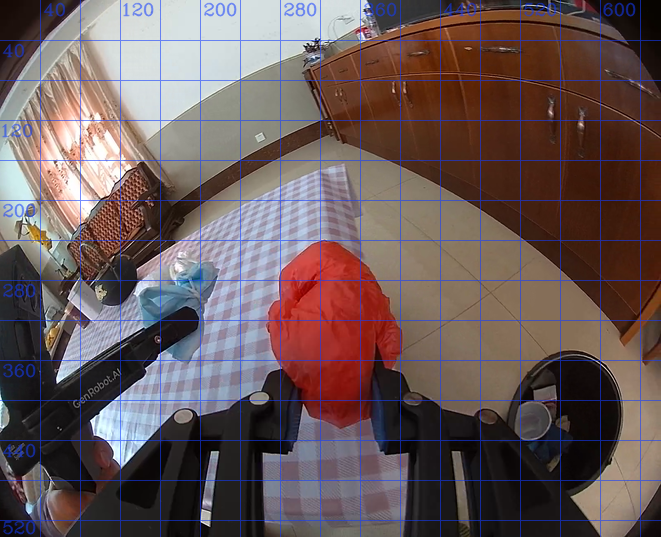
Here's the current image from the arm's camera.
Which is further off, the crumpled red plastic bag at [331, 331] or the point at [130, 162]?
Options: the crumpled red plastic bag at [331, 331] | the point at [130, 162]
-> the point at [130, 162]
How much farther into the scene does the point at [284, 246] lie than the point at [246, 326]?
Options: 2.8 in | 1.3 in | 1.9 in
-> 2.8 in
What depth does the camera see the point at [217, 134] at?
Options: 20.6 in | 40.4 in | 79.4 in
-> 79.4 in
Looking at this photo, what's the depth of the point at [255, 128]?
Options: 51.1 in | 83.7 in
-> 83.7 in
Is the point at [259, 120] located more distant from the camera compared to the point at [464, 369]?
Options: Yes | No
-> Yes
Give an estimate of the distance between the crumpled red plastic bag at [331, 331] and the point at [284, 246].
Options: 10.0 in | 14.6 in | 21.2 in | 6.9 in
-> 10.0 in
